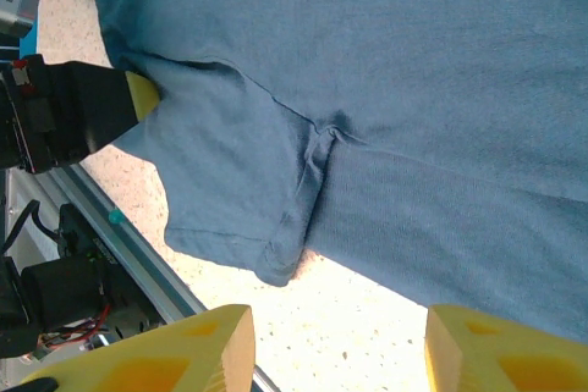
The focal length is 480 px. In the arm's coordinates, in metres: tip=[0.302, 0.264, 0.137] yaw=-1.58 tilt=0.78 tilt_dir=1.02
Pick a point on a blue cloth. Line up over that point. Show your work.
Blue cloth: pixel (440, 71)
Spot straight below the gripper: (546, 212)
Error right in the picture: about -0.047 m
Error up in the picture: about 0.058 m
Picture right, in the arm's axes = (cos(yaw), sin(yaw)) = (cos(-1.58), sin(-1.58)) = (-0.009, -1.000)
Picture up, in the arm's axes = (-sin(yaw), cos(yaw)) = (1.000, -0.009)
Move = error right * picture right + error up * picture up = -0.047 * (-0.009, -1.000) + 0.058 * (1.000, -0.009) = (0.058, 0.046) m
Target = tip + move = (0.302, 0.264) + (0.058, 0.046) = (0.360, 0.310) m
Length of the move = sqrt(0.058^2 + 0.046^2) = 0.074 m
Lined up before moving (within 0.02 m)? 0.074 >= 0.02, so no
